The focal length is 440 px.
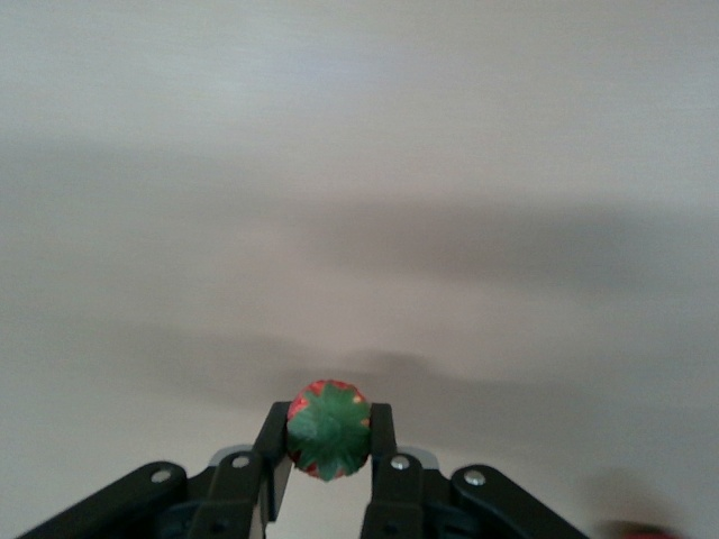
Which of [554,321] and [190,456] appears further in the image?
[190,456]

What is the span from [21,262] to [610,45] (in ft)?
0.83

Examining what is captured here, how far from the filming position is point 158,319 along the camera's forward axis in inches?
7.67

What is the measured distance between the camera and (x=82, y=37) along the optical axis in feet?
0.53

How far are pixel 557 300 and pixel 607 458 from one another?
0.269 ft

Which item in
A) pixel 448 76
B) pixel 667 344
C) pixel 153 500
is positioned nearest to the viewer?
pixel 153 500

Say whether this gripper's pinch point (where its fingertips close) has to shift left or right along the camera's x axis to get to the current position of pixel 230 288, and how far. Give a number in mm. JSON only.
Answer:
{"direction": "left", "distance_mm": 46}

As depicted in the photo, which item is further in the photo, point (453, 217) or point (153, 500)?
point (453, 217)

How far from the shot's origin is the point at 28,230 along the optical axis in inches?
7.39

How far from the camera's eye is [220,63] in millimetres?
160

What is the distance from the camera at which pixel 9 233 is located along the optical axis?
18.9 cm

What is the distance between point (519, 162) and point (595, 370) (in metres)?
0.09

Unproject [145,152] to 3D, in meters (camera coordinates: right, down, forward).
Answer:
(-0.087, -0.048, 0.173)

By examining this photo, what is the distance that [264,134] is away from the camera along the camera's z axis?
0.17m

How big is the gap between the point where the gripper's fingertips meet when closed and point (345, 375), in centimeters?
3.3

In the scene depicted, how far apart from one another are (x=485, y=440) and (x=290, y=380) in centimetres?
9.3

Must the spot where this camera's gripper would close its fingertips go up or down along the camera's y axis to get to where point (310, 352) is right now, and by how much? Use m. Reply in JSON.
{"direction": "up", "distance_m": 0.024}

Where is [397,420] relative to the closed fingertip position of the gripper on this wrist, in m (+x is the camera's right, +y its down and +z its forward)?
(0.027, 0.009, 0.035)

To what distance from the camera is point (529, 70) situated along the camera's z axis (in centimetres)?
15.1

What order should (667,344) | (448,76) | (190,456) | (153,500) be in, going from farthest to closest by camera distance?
(190,456)
(667,344)
(448,76)
(153,500)

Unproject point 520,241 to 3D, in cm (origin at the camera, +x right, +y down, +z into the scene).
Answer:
(6.2, -1.1, 17.0)

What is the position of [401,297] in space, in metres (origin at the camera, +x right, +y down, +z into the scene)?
(0.016, 0.011, 0.181)

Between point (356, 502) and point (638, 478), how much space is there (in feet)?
0.43

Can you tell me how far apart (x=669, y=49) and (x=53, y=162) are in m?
0.23

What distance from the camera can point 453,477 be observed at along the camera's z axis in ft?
0.36

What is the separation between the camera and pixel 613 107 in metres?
0.15
